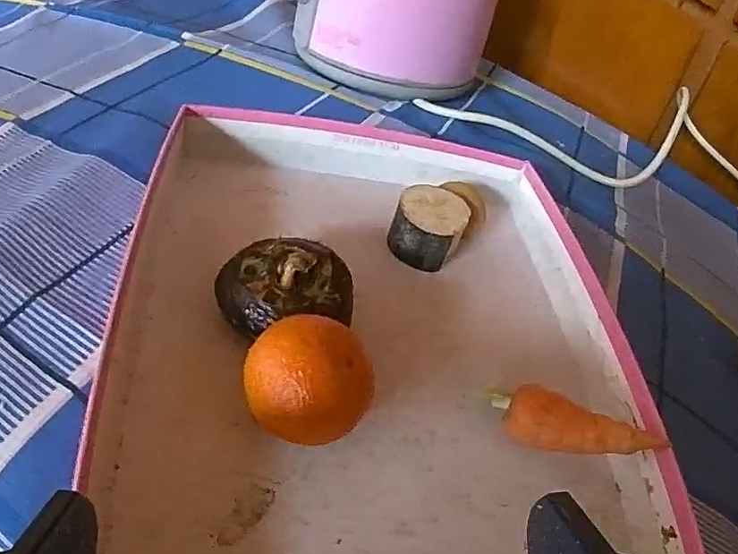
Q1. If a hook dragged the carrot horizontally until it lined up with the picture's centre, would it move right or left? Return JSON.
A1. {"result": "left"}

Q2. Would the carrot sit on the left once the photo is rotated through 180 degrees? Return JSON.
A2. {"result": "yes"}

